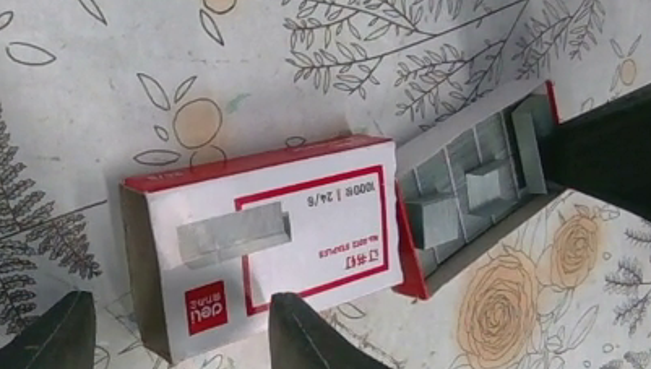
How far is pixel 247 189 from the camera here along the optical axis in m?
0.151

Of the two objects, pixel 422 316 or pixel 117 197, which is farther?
pixel 422 316

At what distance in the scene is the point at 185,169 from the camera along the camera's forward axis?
0.155 meters

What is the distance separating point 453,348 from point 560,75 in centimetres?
9.4

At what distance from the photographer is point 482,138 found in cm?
20.9

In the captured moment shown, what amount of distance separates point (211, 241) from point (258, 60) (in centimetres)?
4.7

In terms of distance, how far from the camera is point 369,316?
0.200 meters

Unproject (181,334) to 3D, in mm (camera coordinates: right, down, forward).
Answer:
(-30, 31, 143)

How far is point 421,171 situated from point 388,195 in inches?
0.85

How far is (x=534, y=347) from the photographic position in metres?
0.253

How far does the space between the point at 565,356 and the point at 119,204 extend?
0.183m

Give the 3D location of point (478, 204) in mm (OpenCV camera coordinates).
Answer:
(42, 6, 208)

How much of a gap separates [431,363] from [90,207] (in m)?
0.122

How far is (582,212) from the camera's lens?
260mm

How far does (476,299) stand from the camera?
23.0 centimetres

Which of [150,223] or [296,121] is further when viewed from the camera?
[296,121]

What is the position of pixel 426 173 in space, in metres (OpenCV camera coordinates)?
(0.026, -0.003, 0.196)

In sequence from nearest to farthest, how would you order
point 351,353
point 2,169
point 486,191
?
point 351,353, point 2,169, point 486,191

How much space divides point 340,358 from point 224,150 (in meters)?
0.074

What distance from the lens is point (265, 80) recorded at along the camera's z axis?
0.169m

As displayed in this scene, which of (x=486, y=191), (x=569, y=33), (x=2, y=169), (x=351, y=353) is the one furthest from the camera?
(x=569, y=33)

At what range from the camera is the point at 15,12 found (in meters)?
0.129

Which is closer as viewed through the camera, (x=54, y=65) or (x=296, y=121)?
(x=54, y=65)
